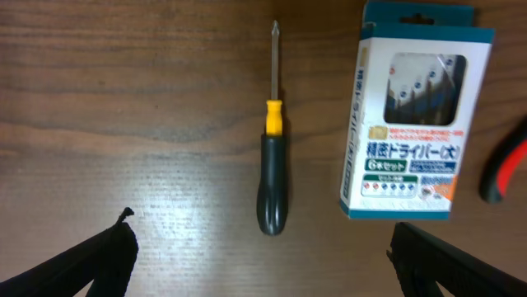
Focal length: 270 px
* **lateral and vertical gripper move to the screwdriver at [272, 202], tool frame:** 0.008 m right and 0.045 m down
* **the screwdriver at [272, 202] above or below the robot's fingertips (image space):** above
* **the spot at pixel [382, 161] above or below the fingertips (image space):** above
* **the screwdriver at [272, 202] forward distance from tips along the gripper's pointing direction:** 0.087 m
